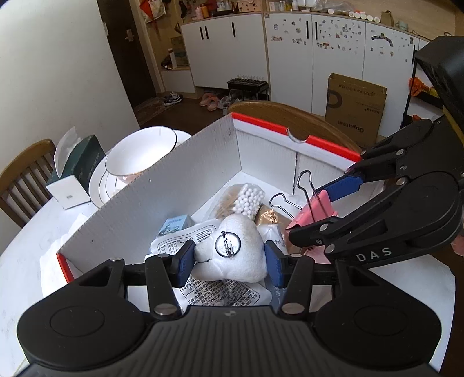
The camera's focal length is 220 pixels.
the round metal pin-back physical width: 17 mm
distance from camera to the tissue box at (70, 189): 333 mm
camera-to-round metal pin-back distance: 146 mm
